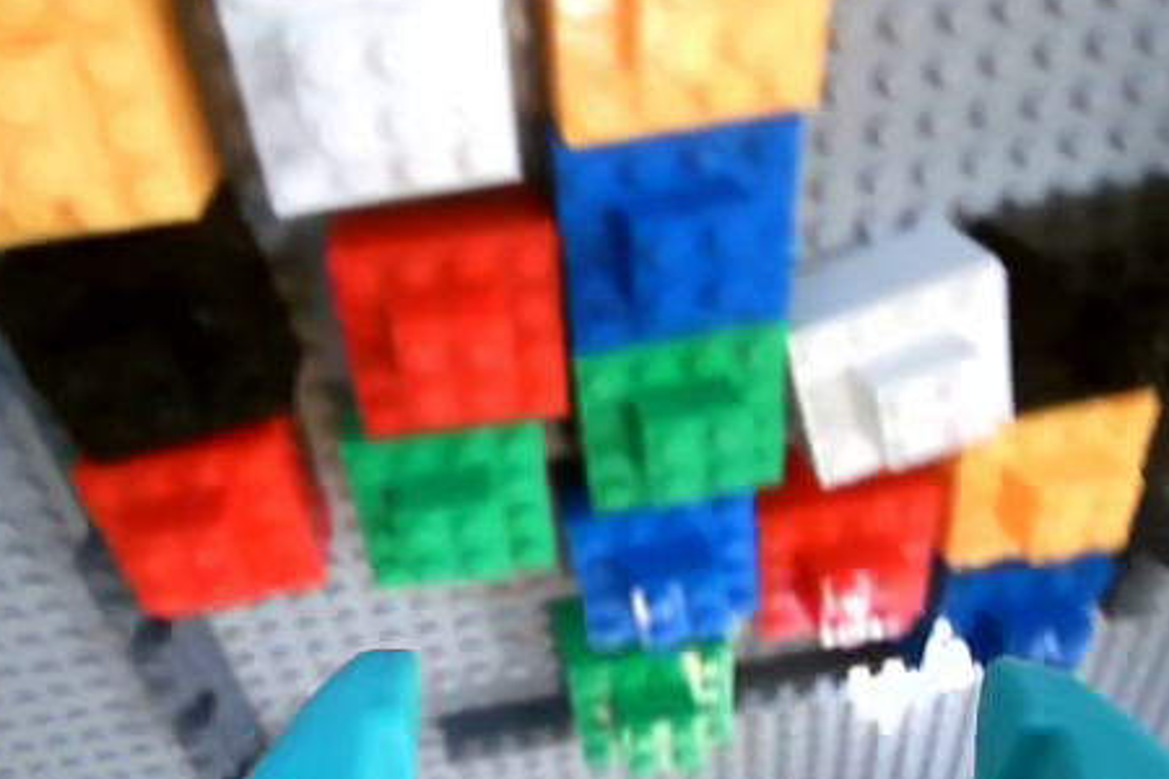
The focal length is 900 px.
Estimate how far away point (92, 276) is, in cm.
11.2
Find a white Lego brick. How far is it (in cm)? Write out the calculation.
Pixel: (367, 29)
Opposite edges: (237, 81), (504, 39)
Apparent size = sqrt((504 - 237)**2 + (81 - 39)**2) = 270 px
True size ~ 3.0 cm
Distance from the camera = focal length * true size / apparent size = 900 * 3.0 / 270 = 10.0 cm
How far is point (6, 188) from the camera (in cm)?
10.1
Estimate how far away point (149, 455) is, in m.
0.13
